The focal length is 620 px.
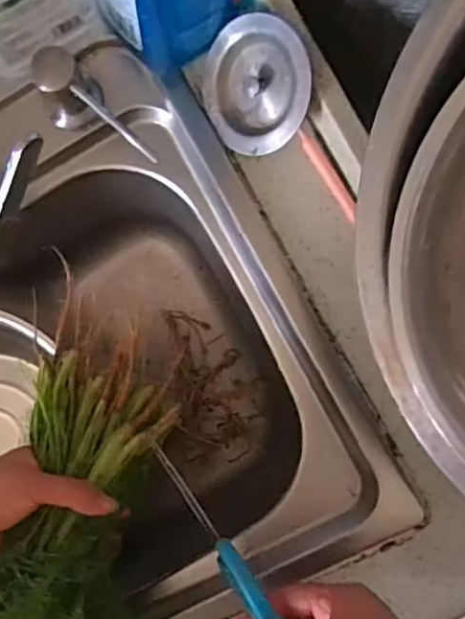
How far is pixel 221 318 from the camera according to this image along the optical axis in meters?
0.63

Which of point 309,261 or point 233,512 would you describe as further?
point 233,512

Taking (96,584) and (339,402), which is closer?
(96,584)

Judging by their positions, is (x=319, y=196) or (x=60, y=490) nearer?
(x=60, y=490)

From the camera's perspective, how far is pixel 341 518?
448 mm

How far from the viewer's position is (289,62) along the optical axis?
0.41m

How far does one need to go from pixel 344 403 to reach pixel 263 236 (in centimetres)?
13.3

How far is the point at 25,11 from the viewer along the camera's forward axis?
0.39 m

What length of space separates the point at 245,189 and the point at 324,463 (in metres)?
0.20

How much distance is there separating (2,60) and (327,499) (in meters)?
0.38

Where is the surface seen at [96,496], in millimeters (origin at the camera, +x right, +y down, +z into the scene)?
(-94, 130, 416)

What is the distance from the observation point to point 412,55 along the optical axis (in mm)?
332

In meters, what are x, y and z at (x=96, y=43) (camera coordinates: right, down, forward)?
(-0.099, -0.189, 0.452)

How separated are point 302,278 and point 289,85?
0.417ft

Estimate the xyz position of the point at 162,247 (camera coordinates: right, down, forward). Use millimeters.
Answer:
(-71, -60, 623)

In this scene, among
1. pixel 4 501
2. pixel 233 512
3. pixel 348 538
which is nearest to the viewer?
pixel 4 501

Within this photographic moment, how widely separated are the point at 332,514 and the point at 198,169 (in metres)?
0.27

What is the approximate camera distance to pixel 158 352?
2.057 ft

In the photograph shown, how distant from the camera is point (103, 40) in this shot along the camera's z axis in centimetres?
45.4

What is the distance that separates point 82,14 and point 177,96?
83 millimetres

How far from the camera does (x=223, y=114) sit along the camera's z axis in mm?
450

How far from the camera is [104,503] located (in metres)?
0.42

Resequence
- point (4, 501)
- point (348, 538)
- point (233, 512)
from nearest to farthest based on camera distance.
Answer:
point (4, 501)
point (348, 538)
point (233, 512)
